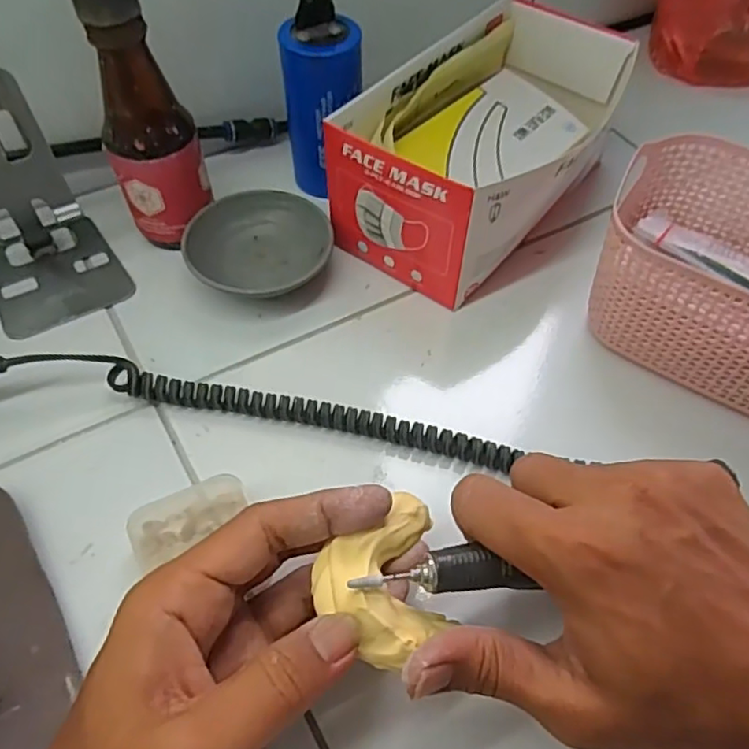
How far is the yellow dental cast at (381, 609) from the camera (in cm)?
24.9
